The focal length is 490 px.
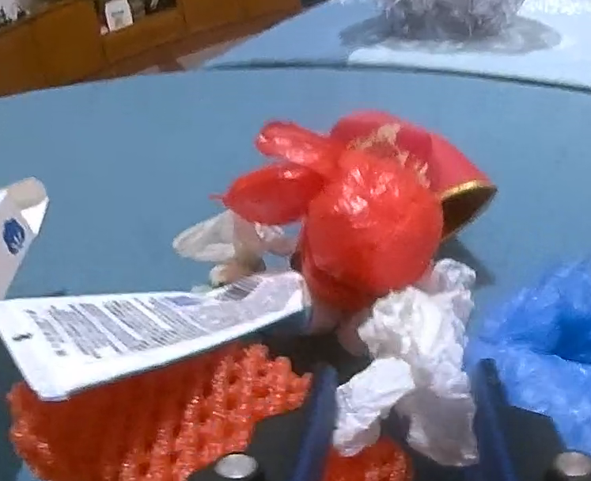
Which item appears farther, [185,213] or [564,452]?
[185,213]

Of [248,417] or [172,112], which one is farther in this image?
[172,112]

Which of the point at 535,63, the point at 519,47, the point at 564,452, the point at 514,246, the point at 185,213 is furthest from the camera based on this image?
the point at 519,47

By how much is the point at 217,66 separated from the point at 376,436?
0.532 meters

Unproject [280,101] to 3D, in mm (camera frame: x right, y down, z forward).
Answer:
(-16, -123, 422)

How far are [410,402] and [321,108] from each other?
0.313 meters

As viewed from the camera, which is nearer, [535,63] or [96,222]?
[96,222]

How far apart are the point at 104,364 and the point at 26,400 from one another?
3.1cm

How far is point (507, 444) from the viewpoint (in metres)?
0.076

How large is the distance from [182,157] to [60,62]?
2681 mm

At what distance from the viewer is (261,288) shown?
0.594 feet

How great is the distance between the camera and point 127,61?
8.701 ft

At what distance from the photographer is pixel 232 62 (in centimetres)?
56.1

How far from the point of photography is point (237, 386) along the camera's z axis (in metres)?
0.129

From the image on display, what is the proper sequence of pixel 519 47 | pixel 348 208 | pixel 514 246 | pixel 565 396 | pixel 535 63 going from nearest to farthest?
pixel 565 396 → pixel 348 208 → pixel 514 246 → pixel 535 63 → pixel 519 47

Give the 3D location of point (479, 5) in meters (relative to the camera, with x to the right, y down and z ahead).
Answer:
(0.186, -0.255, 0.452)

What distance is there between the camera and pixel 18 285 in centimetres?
28.8

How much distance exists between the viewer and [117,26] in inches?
101.68

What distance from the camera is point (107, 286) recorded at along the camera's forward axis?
265 millimetres

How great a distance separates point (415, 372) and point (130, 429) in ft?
0.253

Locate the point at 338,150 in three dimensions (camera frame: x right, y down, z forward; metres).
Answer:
(0.016, -0.035, 0.187)

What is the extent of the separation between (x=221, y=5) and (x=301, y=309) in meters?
2.996

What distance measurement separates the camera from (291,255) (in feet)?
0.659
